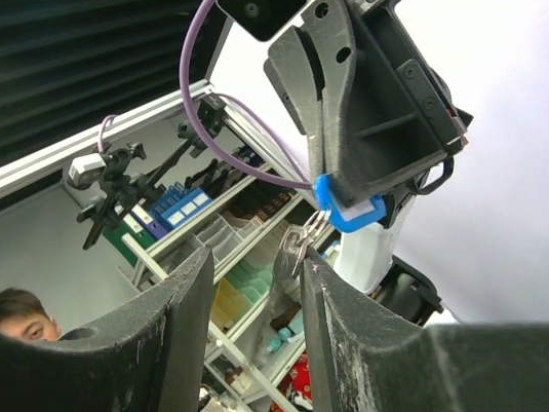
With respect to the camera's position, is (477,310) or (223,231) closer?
(477,310)

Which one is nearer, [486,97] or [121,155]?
[486,97]

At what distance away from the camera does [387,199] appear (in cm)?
33.4

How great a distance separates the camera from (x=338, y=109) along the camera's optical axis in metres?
0.160

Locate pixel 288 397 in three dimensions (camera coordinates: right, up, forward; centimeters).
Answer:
(7.6, -101.2, 213.9)

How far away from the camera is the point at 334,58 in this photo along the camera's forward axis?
18.7cm

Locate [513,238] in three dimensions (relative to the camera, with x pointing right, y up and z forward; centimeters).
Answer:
(41.0, -5.6, 68.7)

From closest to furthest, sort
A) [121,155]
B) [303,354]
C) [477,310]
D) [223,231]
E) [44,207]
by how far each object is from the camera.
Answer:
1. [121,155]
2. [477,310]
3. [303,354]
4. [223,231]
5. [44,207]

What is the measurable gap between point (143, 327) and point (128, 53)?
335.2cm

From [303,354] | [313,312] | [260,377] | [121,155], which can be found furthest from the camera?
[303,354]

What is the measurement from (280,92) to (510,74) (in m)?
0.487

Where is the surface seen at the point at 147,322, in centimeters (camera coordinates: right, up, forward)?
(-2.6, -2.3, 8.1)

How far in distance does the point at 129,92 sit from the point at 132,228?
1.504 metres

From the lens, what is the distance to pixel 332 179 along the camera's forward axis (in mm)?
136

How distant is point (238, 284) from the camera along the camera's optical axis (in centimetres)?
241.5

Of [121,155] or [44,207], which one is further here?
[44,207]

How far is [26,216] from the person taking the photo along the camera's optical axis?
9.747 ft

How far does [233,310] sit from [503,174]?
184.3 centimetres

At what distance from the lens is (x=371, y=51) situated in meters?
0.194

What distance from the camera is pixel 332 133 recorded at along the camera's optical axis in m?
0.152

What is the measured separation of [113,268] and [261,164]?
1.327 meters

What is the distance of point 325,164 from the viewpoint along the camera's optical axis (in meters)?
0.144

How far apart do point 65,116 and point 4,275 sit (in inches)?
46.59
